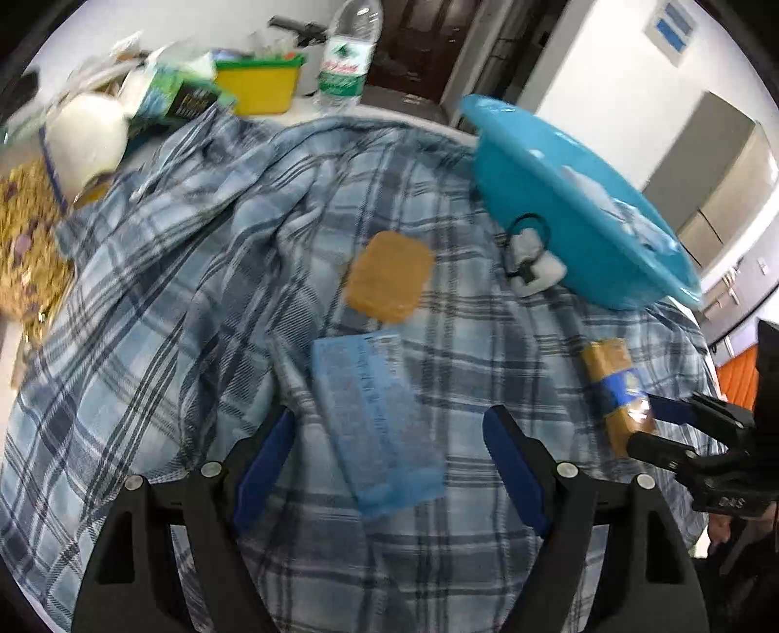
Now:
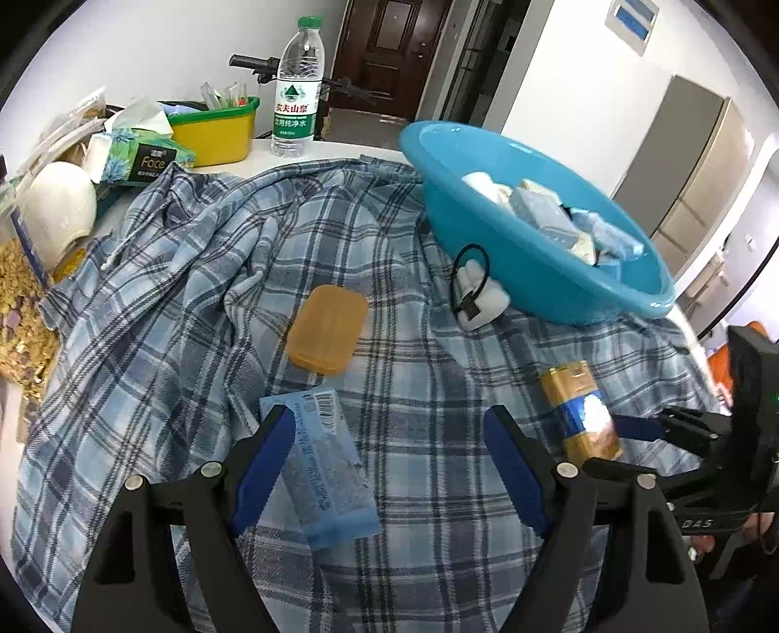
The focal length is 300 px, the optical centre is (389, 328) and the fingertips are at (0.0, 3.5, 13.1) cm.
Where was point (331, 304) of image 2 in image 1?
[393, 251]
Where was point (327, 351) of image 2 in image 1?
[390, 297]
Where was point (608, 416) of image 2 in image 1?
[644, 395]
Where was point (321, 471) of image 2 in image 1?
[388, 423]
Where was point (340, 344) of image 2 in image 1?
[403, 292]
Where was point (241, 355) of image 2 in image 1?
[290, 294]
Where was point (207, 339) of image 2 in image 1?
[258, 272]
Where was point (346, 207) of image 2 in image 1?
[403, 163]
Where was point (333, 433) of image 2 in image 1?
[398, 382]
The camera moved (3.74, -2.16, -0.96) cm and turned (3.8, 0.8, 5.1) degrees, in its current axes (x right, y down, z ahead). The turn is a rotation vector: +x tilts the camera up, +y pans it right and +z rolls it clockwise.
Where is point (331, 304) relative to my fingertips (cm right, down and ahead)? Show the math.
Match in image 1: (393, 251)
Lens distortion: small
With the camera's turn undone = (393, 251) rotated by (-3.8, -0.8, -5.1) degrees = (383, 272)
Shift in x = 383 - 331 = 52 px
Pixels from centre = 383 - 389 = -6 px
Depth = (focal length * move right - pixels from centre * move ahead) / shift = (300 * 3.74 - (-6) * (-0.96)) / 52 = (1122 - 5.76) / 52 = 1116.24 / 52 = 21.5 cm
Right of the camera = (x - centre x) * depth / focal length = (331 - 389) * 21.5 / 300 = -4.2 cm
Down from the camera = (y - centre y) * depth / focal length = (304 - 328) * 21.5 / 300 = -1.7 cm
From the fingertips = (right, down, depth) - fingertips = (-4.2, -1.7, 21.5) - (0.0, 3.5, 13.1) = (-4.2, -5.2, 8.4) cm
Between the fingers? no
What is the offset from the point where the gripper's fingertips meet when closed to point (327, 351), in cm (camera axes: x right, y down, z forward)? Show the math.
Match in image 1: (390, 297)
Lens distortion: small
With the camera's turn undone = (390, 297) rotated by (-3.8, -0.8, -5.1) degrees = (384, 317)
Shift in x = 384 - 327 = 57 px
Pixels from centre = 384 - 389 = -5 px
Depth = (focal length * move right - pixels from centre * move ahead) / shift = (300 * 3.74 - (-5) * (-0.96)) / 57 = (1122 - 4.8) / 57 = 1117.2 / 57 = 19.6 cm
Right of the camera = (x - centre x) * depth / focal length = (327 - 389) * 19.6 / 300 = -4.1 cm
Down from the camera = (y - centre y) * depth / focal length = (351 - 328) * 19.6 / 300 = 1.5 cm
From the fingertips = (right, down, depth) - fingertips = (-4.1, 1.5, 19.6) - (0.0, 3.5, 13.1) = (-4.1, -2.0, 6.5) cm
Between the fingers? no
